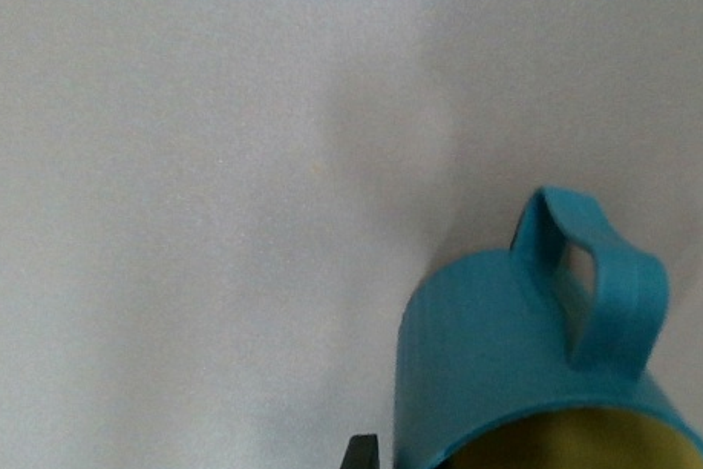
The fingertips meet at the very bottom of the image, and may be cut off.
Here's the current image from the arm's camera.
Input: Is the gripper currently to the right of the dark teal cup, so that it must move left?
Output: No.
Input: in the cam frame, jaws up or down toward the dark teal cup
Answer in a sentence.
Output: To face the dark teal cup head-on, the arm should shift in its camera frame up.
